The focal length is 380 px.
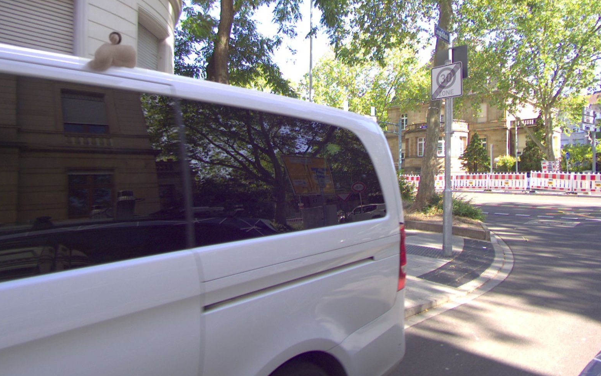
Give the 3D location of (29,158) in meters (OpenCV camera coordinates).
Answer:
(-0.76, -0.08, 1.07)

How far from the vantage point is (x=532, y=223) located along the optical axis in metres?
11.0

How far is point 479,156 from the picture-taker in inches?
1640

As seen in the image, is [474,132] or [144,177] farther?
[474,132]

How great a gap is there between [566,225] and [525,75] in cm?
2757

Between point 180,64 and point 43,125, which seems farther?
point 180,64

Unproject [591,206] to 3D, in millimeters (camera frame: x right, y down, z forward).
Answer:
(11298, 672, 14956)

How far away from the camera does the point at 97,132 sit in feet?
3.90

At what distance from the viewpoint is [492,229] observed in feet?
31.3

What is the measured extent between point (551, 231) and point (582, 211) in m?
5.27

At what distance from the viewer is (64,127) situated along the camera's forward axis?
3.76 ft

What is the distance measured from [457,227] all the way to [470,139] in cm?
4232

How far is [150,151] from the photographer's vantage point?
1.27m

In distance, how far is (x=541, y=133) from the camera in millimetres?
34361

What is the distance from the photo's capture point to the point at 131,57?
125 cm

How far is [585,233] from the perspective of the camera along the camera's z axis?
29.8 ft

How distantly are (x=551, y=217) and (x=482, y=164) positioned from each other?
30633 millimetres

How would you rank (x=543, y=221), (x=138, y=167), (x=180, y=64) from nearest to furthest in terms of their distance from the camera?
(x=138, y=167) < (x=180, y=64) < (x=543, y=221)

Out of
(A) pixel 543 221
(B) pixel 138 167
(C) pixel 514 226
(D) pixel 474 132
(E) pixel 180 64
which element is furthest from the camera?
(D) pixel 474 132

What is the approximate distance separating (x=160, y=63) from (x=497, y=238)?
29.2ft

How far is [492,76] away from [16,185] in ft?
149

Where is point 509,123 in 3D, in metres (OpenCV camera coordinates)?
(24.13, -7.17, 44.08)

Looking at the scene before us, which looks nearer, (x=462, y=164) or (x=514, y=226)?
(x=514, y=226)
